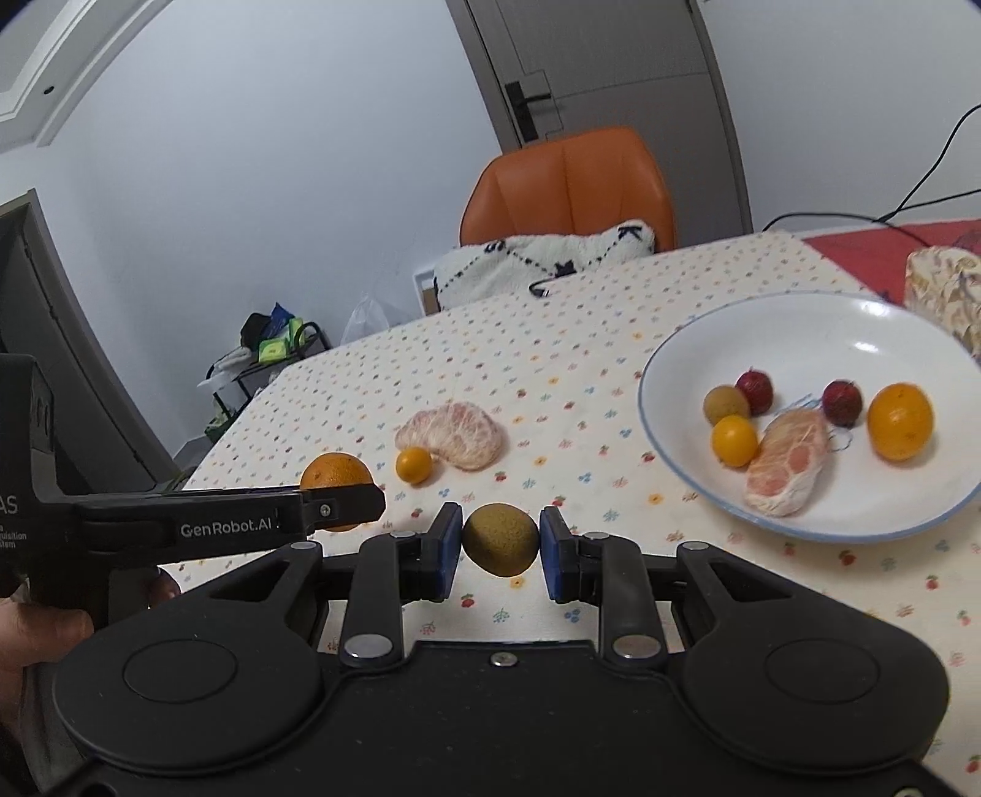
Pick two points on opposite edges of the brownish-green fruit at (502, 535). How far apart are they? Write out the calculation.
Physical span ≈ 2.0 cm
Edge pixels: (485, 571), (517, 507)
Span in the image = √((517 − 485)² + (571 − 507)²) = 72 px
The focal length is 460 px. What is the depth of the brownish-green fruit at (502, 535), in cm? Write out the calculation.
Distance = focal length × physical span ÷ span in the image = 460 × 2.0 ÷ 72 = 12.8 cm
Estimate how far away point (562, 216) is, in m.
0.92
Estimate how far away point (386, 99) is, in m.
1.39
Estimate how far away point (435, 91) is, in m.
1.37
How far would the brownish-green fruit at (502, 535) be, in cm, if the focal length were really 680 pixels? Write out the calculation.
Distance = focal length × physical span ÷ span in the image = 680 × 2.0 ÷ 72 = 18.9 cm
